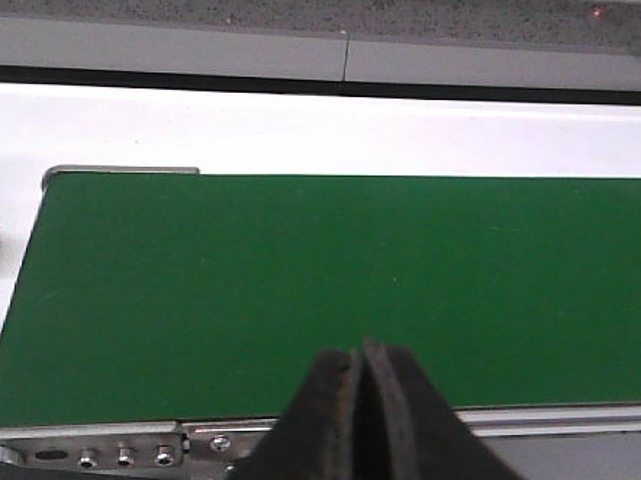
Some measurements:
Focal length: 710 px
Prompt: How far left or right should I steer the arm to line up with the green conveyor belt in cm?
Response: Estimate: 7.8 cm to the left.

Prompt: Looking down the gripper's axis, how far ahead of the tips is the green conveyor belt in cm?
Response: Roughly 20.1 cm ahead of the tips.

